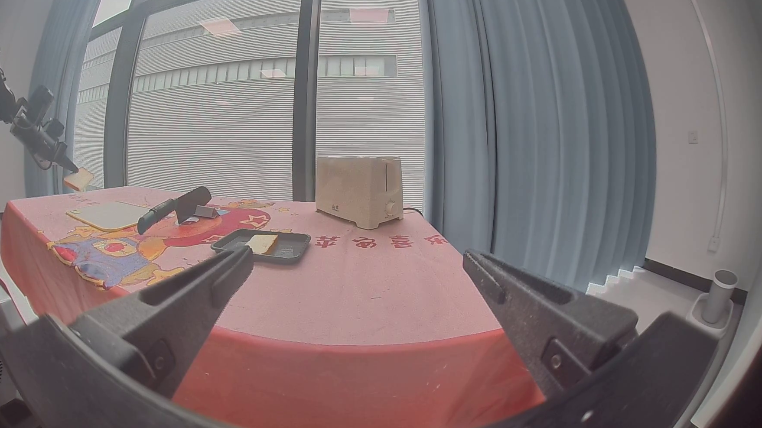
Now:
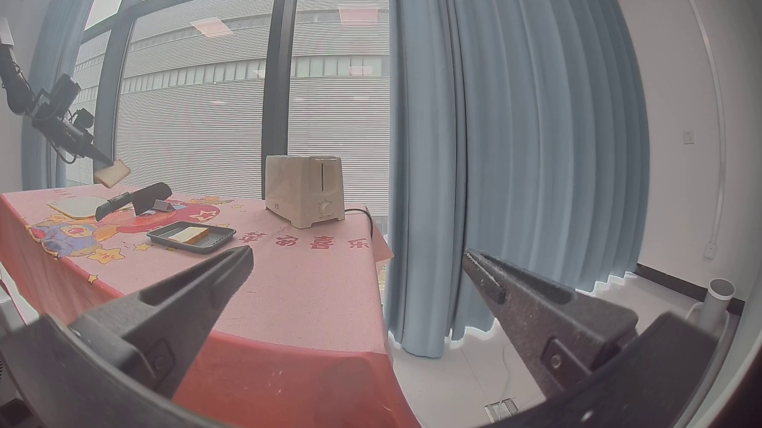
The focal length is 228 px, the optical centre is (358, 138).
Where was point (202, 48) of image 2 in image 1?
[221, 46]
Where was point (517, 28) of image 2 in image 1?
[537, 32]
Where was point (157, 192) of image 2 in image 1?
[198, 197]
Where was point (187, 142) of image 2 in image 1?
[207, 144]
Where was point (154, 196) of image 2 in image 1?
[196, 201]
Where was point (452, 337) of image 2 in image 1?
hidden
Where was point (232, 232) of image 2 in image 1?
[308, 238]
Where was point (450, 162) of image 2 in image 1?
[484, 160]
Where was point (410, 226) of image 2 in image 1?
[445, 223]
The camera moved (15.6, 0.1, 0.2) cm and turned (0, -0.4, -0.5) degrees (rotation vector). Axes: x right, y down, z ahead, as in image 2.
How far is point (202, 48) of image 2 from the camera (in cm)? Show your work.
In image 1: (221, 46)
Lens distortion: too large to triangulate
Estimated depth ≈ 114.3 cm
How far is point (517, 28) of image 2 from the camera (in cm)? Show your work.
In image 1: (537, 32)
Lens distortion: too large to triangulate
Estimated depth ≈ 93.7 cm
